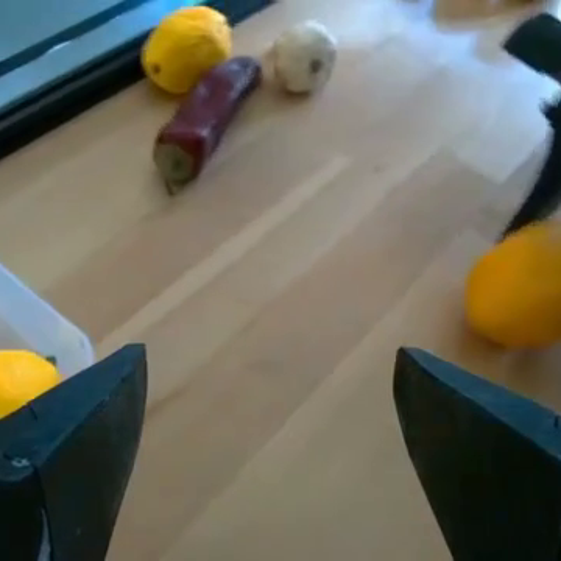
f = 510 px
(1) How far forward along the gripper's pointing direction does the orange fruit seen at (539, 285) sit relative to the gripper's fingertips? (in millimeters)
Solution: 125
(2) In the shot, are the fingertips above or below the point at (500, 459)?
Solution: Above
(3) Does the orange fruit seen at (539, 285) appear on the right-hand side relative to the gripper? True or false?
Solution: True
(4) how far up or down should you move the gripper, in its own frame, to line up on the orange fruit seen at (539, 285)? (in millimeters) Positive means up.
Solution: -25
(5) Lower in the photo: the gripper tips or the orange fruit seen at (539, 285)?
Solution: The gripper tips
